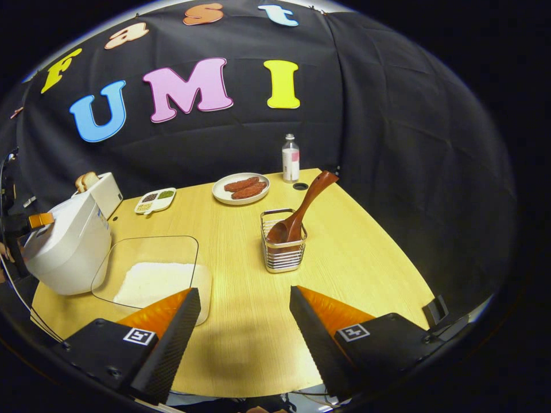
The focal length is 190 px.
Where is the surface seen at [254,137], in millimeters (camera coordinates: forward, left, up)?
(786, 85, 356)

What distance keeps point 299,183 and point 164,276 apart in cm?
56.8

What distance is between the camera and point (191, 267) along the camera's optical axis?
1.153 ft

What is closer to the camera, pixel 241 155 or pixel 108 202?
pixel 108 202

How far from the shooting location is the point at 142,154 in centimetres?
63.0

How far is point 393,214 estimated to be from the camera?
0.768 meters

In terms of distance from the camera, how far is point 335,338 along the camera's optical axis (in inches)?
2.60

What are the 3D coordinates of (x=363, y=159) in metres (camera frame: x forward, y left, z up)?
(0.870, -0.473, 0.276)

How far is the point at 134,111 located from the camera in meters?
0.507

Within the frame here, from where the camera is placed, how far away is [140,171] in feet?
2.182

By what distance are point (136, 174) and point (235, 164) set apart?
1.575ft

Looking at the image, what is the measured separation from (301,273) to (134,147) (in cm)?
84.7

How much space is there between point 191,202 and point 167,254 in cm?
27.5

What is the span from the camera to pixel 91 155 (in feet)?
1.652

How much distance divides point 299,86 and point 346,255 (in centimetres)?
84.5

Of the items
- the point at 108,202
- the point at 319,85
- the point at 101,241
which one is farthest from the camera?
the point at 319,85

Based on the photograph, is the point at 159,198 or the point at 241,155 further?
the point at 241,155

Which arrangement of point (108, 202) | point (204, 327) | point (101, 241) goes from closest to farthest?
point (204, 327)
point (101, 241)
point (108, 202)

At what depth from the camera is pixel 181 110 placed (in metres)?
0.599

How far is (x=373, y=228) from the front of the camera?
1.493 ft

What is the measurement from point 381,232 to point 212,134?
75.6 centimetres

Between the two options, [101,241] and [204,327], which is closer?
[204,327]

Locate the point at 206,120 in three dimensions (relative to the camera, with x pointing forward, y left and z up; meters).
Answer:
(0.665, 0.274, 0.424)
